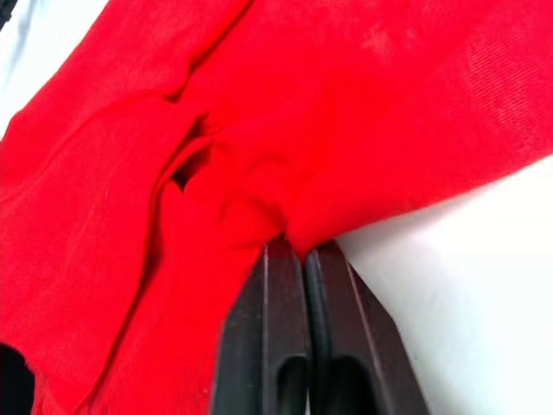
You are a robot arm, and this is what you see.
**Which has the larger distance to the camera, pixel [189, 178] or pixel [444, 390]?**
pixel [189, 178]

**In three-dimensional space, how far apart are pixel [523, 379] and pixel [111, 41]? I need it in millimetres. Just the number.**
179

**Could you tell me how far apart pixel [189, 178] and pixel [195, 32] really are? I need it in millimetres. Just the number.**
55

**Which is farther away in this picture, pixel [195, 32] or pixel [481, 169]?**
pixel [195, 32]

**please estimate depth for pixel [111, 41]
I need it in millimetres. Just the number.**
144

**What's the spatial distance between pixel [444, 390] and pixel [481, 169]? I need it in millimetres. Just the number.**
49

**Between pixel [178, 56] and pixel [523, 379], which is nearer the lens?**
pixel [523, 379]

